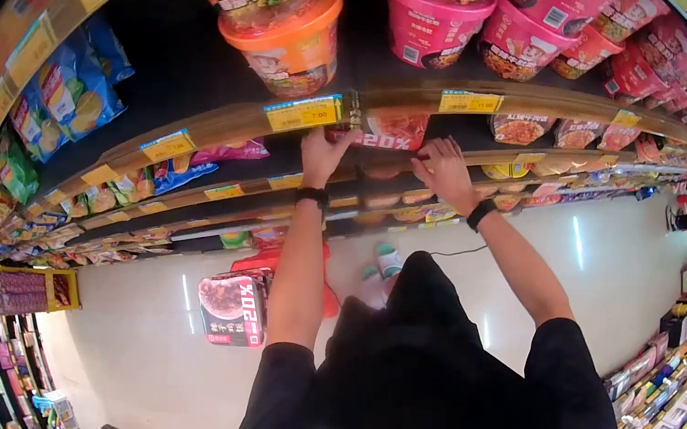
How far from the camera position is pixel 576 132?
0.461 metres

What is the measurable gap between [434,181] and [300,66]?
33.8cm

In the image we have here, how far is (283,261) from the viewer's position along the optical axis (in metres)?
0.403

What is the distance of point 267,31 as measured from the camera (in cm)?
18.8

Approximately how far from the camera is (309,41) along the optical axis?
0.212m

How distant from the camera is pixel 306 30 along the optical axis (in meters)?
0.196

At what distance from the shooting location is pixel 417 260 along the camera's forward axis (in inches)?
35.50

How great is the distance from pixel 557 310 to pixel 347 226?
3.641 ft

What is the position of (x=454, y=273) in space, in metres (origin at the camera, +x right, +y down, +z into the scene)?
(1.689, 0.900, 4.009)

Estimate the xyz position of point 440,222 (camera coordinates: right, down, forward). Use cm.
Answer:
(49.7, 3.8, 139.5)

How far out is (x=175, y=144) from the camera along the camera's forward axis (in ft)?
1.070

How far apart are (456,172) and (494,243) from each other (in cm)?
14.5

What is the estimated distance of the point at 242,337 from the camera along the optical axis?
60.0cm

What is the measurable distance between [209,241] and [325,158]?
1.080m

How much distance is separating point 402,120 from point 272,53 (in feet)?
0.965

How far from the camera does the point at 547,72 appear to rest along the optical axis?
0.292 metres

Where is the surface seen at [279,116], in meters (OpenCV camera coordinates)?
(-0.078, -0.116, 0.314)

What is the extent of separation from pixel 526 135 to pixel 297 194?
0.488 metres
